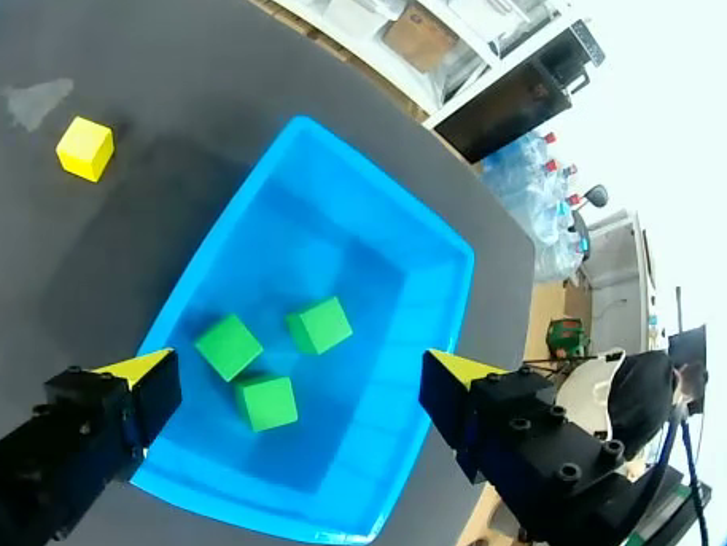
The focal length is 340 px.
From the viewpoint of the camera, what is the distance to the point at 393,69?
127.4 cm

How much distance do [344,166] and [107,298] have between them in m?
0.179

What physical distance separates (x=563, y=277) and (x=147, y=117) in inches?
61.85

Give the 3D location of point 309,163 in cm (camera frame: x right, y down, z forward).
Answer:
(-3.6, -7.4, 21.6)

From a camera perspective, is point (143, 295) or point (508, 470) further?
point (143, 295)

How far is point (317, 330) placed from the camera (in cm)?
20.8

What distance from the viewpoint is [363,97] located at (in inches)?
12.96

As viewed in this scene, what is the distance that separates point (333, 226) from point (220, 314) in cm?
11.2

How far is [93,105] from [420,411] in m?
0.326

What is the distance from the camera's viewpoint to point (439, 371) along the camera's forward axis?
97mm

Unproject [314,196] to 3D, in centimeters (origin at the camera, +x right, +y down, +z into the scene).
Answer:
(-3.6, -5.7, 24.5)

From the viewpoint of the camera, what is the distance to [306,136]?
7.69 inches

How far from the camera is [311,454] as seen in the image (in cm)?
21.9

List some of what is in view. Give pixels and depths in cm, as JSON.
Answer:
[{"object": "yellow cube", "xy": [83, 148], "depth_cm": 14.5}]

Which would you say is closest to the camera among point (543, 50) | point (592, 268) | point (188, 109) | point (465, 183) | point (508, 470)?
point (508, 470)

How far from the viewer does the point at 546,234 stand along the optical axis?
1.242m

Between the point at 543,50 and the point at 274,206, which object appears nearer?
the point at 274,206

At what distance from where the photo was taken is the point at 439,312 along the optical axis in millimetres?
242
